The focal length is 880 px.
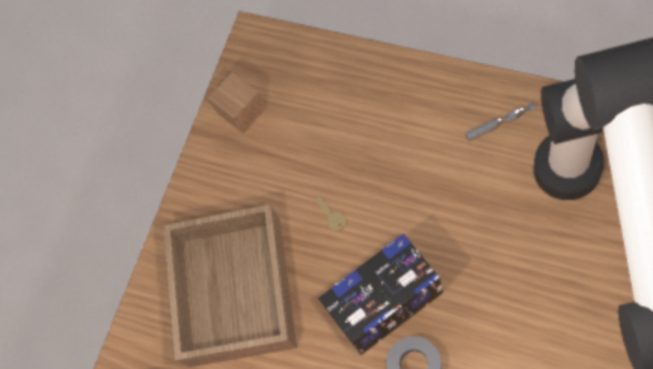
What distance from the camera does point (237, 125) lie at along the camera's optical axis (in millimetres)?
1112

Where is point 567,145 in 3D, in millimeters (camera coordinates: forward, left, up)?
(920, -250, 40)

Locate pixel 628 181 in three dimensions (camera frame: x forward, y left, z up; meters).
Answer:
(0.677, -0.230, 0.002)

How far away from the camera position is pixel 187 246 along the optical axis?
108.6 cm

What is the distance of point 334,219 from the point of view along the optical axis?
1065 mm

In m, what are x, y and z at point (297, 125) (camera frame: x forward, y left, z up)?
(1.122, 0.036, 0.074)

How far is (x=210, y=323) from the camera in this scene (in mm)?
1046

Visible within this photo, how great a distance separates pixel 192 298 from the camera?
106.1cm

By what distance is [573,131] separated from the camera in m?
0.86

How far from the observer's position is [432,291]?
0.97m

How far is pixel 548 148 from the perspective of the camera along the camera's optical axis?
1016 millimetres

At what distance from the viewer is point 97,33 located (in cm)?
213.4
